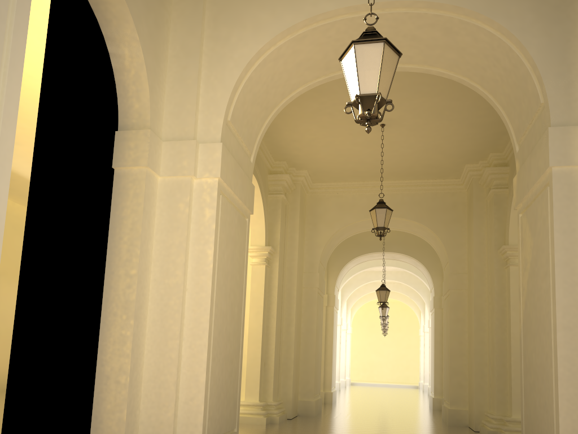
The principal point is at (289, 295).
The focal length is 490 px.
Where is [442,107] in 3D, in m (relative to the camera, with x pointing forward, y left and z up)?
(9.79, -3.05, 3.74)

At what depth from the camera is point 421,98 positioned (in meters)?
9.50

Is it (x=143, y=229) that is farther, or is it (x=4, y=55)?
(x=143, y=229)

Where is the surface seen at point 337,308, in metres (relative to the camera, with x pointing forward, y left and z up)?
(19.45, -1.92, -0.48)

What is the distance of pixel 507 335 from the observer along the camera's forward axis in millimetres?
11200

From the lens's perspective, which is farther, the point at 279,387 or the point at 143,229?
the point at 279,387

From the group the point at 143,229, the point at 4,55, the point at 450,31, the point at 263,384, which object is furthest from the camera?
the point at 263,384

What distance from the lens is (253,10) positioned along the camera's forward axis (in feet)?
19.7

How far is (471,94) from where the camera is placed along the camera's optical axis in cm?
930

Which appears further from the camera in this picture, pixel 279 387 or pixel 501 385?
pixel 279 387

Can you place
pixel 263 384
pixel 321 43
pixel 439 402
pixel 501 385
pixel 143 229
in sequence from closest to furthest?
1. pixel 143 229
2. pixel 321 43
3. pixel 501 385
4. pixel 263 384
5. pixel 439 402

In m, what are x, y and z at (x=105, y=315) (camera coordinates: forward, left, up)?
(5.38, 2.00, -0.21)

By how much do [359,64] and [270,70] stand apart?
9.51ft

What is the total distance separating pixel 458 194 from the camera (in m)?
13.6

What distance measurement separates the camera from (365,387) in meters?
31.7

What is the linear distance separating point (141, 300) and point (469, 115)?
7.96m

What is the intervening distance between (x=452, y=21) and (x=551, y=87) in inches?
56.6

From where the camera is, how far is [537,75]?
5.30m

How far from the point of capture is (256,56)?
5.97 meters

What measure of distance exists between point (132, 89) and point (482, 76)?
14.3 feet

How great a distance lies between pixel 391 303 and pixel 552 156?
116 feet

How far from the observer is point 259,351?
11.9m

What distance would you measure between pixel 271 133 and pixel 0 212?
9.36 meters
